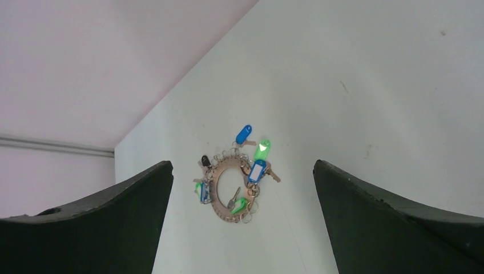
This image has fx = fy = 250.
Find: distance between gripper tips and the bare metal key at 230,205. Measure in inches. Roughly is fine. Digits only.

15

how far do I still have to push forward to be even with the green key tag at 264,145
Measure in inches. Roughly is fine. Digits only.

8

Tell me the sideways offset of the blue tag at 259,165 relative to the end effector. Measure in inches. Roughly is fine. Digits only. Use signs: + is right.

+1

Should the jaws be shifted right to match up with the green key tag at 264,145? Answer yes or no.

Yes.

how much further does the gripper need to advance to be level with the blue tag at 259,165
Measure in inches. Roughly is fine. Digits only.

7

